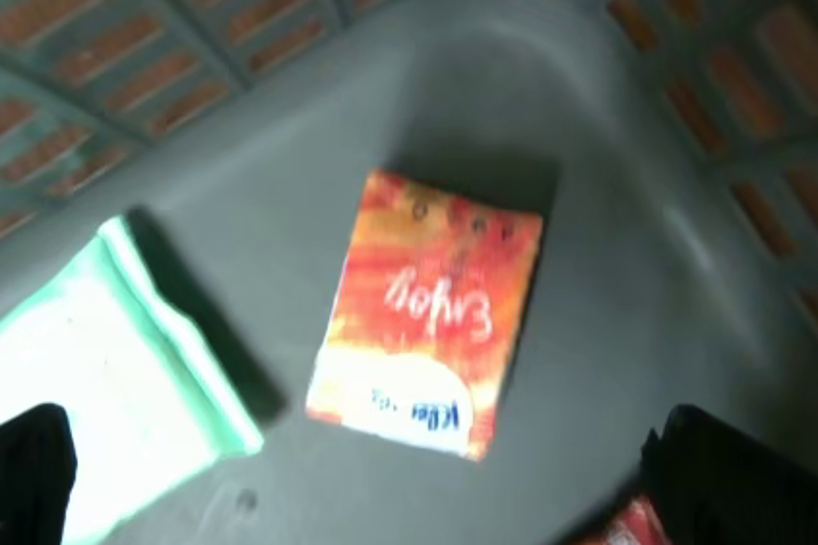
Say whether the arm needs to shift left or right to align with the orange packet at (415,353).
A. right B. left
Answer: A
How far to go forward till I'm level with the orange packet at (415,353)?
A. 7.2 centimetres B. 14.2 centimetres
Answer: A
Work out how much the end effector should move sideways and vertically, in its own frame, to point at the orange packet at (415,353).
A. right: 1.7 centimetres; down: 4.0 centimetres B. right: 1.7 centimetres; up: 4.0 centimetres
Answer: A
